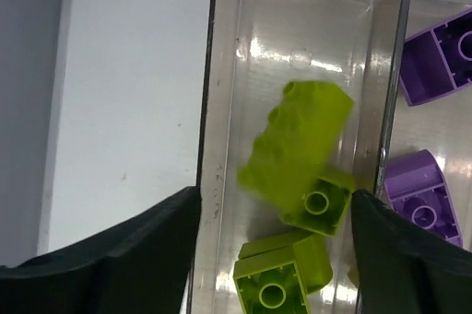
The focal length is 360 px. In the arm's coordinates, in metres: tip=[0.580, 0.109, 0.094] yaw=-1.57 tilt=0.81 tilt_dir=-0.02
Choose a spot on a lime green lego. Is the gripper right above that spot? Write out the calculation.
Lime green lego: pixel (291, 153)
Going straight down, the gripper lands at: (274, 182)
Gap right in the picture ≈ 0.008 m
Gap up in the picture ≈ 0.015 m
Picture right, in the arm's axes = (cos(yaw), sin(yaw)) = (cos(-1.57), sin(-1.57)) = (0.001, -1.000)
Picture up, in the arm's axes = (-sin(yaw), cos(yaw)) = (1.000, 0.001)
Move = gap right × picture right + gap up × picture up = 0.008 × (0.001, -1.000) + 0.015 × (1.000, 0.001) = (0.015, -0.008) m
Goal = tip + move = (0.580, 0.109) + (0.015, -0.008) = (0.595, 0.101) m
Distance to move = √(0.015² + (-0.008)²) = 0.017 m
Lined up (within 0.02 m)? 0.017 < 0.02, so yes
